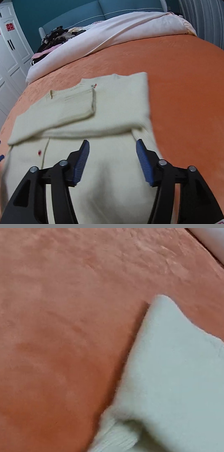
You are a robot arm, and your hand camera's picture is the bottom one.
For the log: distance between the spot at (116, 245) and the cardigan at (197, 434)?
Answer:
Approx. 24.7 cm
How far away does the cardigan at (197, 434) sit from the point where this was shot?
Answer:
Approx. 18.3 cm
How far is the spot at (4, 348) from the spot at (40, 293)?
Answer:
Approx. 6.1 cm
How far is the spot at (46, 413) located from the spot at (53, 337)?
Answer:
Approx. 5.7 cm
Which object has the greater depth, the spot at (40, 293) or the spot at (87, 451)?
Answer:
The spot at (40, 293)
Tell me how far into the scene the spot at (4, 348) sits, measured from the camera.
Answer:
Approx. 15.4 cm
For the spot at (46, 413) and the spot at (53, 337), which is farther from the camera?
Answer:
The spot at (53, 337)
